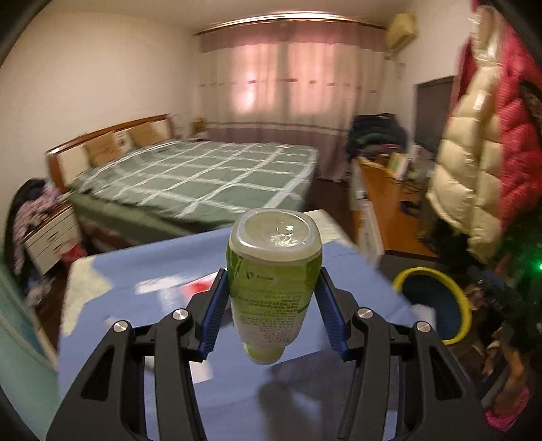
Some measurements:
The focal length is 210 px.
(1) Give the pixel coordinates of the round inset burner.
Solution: no round inset burner visible
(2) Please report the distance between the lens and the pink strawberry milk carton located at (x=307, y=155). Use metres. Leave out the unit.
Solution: not found
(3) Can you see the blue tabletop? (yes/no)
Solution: yes
